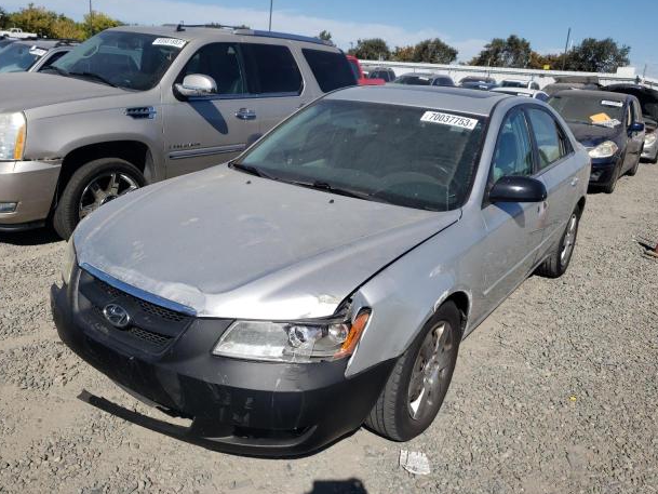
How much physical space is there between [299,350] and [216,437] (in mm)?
484

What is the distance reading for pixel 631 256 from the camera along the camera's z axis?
258 inches

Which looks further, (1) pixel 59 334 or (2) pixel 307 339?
(1) pixel 59 334

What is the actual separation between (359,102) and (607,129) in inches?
311

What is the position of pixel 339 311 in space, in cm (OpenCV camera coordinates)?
(4, 25, 231)

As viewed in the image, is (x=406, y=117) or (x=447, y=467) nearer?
(x=447, y=467)

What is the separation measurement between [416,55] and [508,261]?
258ft

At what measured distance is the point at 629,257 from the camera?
6489mm

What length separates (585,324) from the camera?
4.59 meters

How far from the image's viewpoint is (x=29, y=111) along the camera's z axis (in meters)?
4.53

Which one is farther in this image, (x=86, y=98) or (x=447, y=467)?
(x=86, y=98)

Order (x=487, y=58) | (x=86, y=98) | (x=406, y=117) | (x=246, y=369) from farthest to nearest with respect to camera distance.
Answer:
(x=487, y=58)
(x=86, y=98)
(x=406, y=117)
(x=246, y=369)

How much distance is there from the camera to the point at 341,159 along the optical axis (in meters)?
3.62

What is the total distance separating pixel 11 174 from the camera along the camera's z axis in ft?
14.6

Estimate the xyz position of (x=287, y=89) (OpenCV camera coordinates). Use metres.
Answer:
(-0.46, -1.76, 6.62)

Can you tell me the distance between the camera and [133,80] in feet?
18.1

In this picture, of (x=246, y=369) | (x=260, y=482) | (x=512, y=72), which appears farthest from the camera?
(x=512, y=72)

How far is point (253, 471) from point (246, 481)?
70 mm

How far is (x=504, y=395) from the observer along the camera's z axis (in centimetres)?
349

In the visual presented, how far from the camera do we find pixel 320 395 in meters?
2.25

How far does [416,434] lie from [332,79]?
520 cm

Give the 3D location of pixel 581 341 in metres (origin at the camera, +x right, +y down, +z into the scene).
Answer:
(1.85, 0.69, 4.31)

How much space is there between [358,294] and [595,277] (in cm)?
418
